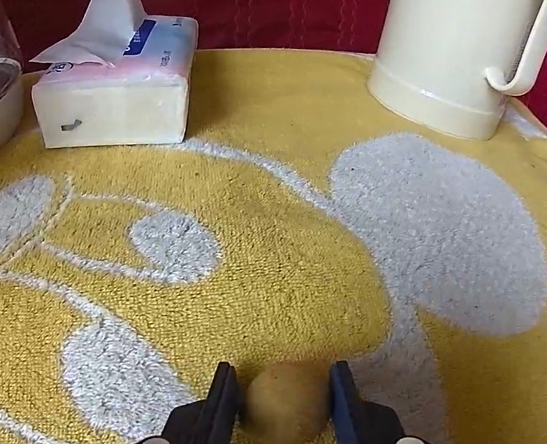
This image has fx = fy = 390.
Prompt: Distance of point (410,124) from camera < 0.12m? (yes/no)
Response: No.

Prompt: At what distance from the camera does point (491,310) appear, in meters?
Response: 0.157m.

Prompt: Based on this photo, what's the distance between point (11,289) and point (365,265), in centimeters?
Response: 15.2cm.

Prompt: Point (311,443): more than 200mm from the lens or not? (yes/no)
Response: No.

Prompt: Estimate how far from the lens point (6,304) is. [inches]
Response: 5.1in.

